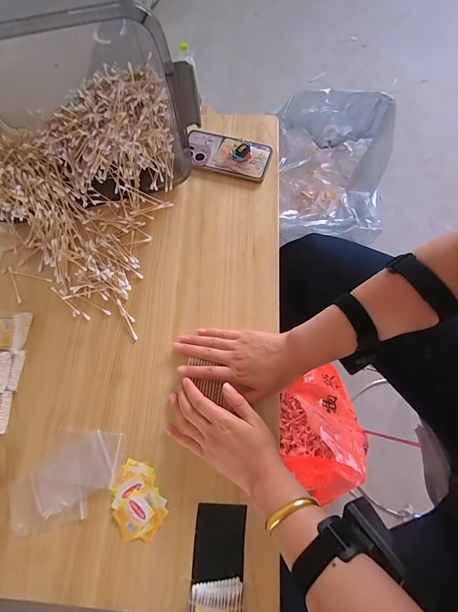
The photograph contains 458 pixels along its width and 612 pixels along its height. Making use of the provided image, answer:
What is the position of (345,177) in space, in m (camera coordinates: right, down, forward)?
(0.433, -0.481, 1.097)

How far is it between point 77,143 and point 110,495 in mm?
560

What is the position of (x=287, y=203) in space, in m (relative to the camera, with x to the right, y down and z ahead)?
(0.201, -0.354, 1.006)

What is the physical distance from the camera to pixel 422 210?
115.8 cm

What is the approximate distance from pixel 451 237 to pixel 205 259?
1.064ft

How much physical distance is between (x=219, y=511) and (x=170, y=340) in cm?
23.4

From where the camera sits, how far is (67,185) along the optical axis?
0.50m

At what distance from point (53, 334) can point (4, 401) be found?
0.11 metres

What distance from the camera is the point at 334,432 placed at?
26.91 inches

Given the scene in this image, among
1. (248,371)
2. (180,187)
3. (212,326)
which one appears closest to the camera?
(248,371)

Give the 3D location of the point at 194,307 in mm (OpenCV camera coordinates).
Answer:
(-55, 1, 460)

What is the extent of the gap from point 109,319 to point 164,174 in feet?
0.89

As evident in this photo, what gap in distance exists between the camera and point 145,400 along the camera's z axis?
16.88 inches

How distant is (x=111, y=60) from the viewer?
57.2 cm

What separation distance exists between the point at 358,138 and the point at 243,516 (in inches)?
47.42

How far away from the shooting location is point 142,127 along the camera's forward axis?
47.8 centimetres

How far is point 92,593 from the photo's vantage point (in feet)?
1.22

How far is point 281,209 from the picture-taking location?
1004 millimetres

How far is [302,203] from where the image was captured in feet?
3.39

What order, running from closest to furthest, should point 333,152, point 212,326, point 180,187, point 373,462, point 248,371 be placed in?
point 248,371 → point 212,326 → point 180,187 → point 373,462 → point 333,152

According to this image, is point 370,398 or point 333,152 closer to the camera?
point 370,398

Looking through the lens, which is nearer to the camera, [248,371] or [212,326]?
[248,371]

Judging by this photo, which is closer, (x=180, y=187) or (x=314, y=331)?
(x=314, y=331)
